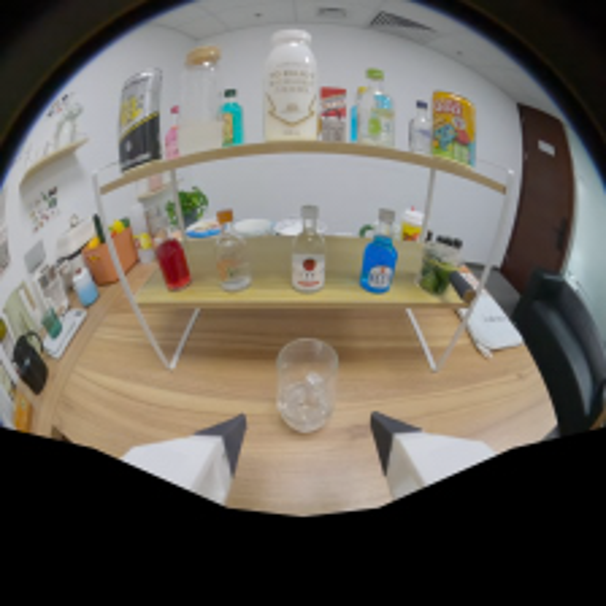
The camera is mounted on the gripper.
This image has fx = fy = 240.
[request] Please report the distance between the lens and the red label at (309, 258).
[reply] 24.8 centimeters.
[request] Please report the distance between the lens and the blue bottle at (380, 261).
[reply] 25.2 centimeters.
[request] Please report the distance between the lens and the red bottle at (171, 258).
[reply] 25.7 centimeters.
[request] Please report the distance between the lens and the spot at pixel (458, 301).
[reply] 26.9 centimeters.
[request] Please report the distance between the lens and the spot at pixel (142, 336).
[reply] 43.0 centimeters.
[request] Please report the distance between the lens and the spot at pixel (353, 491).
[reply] 22.3 centimeters.
